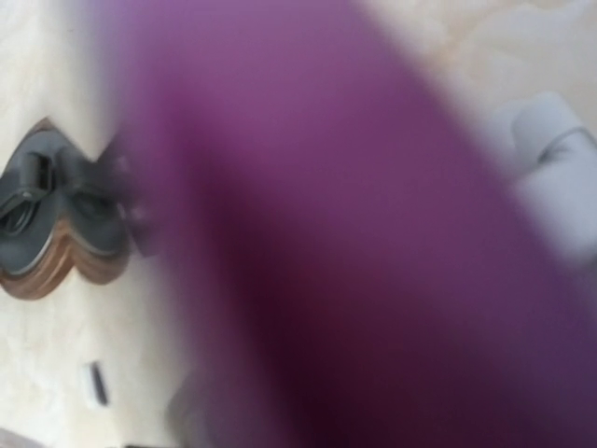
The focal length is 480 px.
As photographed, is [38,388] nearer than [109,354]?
No

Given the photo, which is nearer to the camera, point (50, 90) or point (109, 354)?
point (109, 354)

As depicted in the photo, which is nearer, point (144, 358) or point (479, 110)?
point (479, 110)

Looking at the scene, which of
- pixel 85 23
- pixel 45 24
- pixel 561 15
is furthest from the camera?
pixel 45 24

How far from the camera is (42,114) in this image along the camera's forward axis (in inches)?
9.40

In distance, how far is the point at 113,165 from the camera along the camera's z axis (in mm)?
192

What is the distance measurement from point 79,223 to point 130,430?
8.6 centimetres

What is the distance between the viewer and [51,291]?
0.652 ft

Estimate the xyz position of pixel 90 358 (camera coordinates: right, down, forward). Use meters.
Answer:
(-0.081, 0.053, 0.176)

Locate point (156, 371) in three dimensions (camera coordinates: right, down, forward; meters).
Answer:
(-0.047, 0.050, 0.155)

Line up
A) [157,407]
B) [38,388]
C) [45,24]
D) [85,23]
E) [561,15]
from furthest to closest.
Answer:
1. [45,24]
2. [85,23]
3. [38,388]
4. [157,407]
5. [561,15]

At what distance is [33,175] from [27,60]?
0.130 meters

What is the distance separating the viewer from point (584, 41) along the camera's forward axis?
0.341 ft

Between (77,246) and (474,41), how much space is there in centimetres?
16.5

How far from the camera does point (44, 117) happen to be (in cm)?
23.5

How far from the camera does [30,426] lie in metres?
0.191

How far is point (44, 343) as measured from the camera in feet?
0.640

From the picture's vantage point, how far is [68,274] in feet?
0.635

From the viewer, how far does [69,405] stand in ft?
0.583

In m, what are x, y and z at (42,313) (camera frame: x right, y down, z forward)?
(-0.114, 0.040, 0.200)

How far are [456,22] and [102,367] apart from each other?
0.557 feet

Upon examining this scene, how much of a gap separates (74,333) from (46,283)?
0.029 metres

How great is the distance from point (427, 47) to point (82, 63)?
0.180 metres
